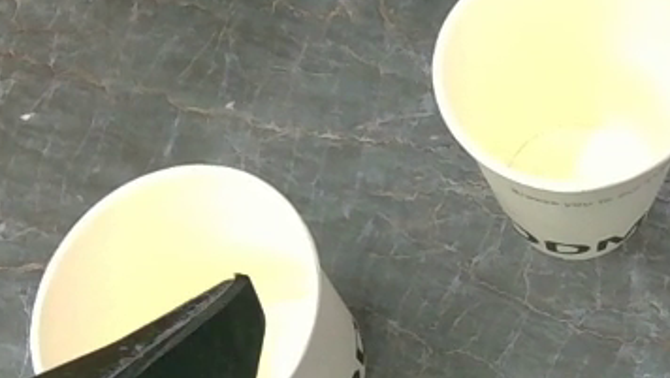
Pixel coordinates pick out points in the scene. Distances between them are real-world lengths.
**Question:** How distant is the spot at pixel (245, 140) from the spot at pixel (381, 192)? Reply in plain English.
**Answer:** Estimated: 0.074 m.

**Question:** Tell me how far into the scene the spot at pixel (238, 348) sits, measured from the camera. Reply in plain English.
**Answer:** Maybe 0.141 m.

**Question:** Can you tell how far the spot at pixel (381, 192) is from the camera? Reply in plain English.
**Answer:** Somewhere near 0.371 m.

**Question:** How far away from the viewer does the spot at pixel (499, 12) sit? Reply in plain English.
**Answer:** Maybe 0.274 m.

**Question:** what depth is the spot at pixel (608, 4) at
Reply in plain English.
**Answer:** Maybe 0.269 m.

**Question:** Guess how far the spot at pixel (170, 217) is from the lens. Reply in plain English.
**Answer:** Close to 0.277 m.

